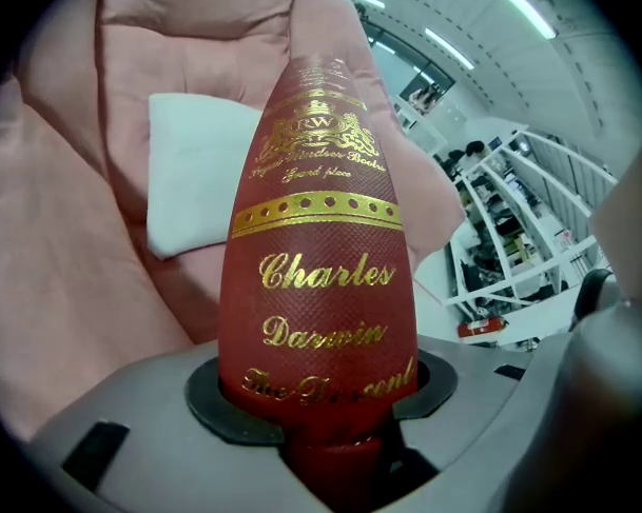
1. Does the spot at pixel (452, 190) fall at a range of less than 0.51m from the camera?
Yes
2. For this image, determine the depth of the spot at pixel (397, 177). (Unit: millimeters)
It's 257mm away.
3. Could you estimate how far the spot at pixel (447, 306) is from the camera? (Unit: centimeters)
Looks like 121.7cm.
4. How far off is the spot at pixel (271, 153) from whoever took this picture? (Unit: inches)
The depth is 2.3in.
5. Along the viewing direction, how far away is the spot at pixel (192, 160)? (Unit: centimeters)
It's roughly 11.6cm from the lens.
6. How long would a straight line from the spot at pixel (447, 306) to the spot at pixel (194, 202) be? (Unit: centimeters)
About 176.2cm apart.
